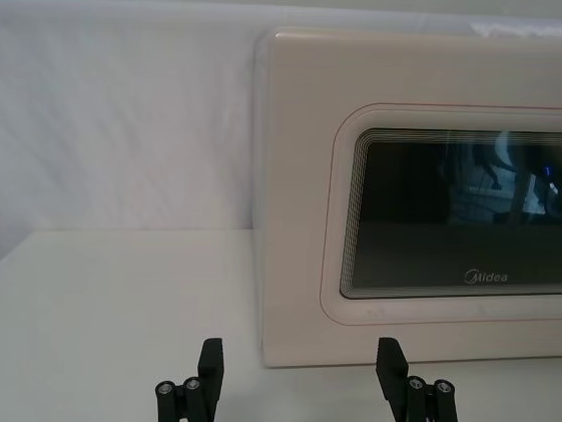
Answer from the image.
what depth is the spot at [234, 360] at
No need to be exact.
0.32 m.
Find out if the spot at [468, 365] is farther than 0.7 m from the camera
No.
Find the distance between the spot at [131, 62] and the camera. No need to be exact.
0.48 m.
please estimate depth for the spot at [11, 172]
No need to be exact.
0.51 m.
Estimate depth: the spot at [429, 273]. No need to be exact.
0.29 m.
